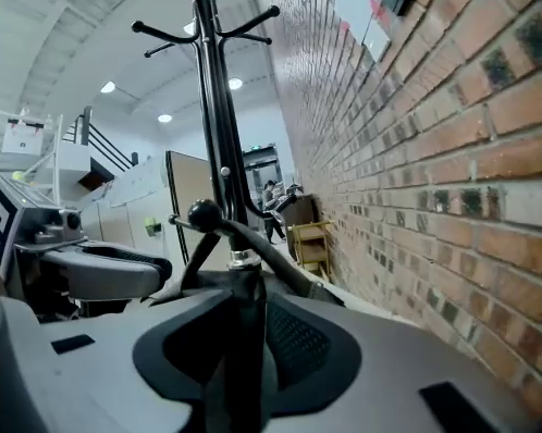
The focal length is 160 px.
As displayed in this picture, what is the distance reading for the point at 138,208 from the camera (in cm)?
153.2

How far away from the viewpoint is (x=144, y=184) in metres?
1.476

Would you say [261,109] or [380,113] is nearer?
[380,113]

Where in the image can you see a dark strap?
[242, 317]

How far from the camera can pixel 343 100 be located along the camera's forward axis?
615 millimetres

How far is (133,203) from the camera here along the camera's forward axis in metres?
1.541

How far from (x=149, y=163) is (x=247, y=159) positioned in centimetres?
351.0

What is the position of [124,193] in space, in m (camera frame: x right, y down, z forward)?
(-1.766, -0.281, 1.547)

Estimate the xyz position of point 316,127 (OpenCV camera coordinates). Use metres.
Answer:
(0.373, -0.711, 1.218)

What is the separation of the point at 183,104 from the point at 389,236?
6.251 m

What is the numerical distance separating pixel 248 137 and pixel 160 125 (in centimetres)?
320.5

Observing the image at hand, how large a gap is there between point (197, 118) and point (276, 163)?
3037 mm

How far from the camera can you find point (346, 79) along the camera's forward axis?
0.511 meters

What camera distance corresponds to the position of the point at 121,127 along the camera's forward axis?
3.050m

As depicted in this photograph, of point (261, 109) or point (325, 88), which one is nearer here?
point (325, 88)

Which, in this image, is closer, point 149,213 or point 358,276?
point 358,276

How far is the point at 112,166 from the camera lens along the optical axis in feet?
8.286

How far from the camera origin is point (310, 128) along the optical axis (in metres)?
1.409
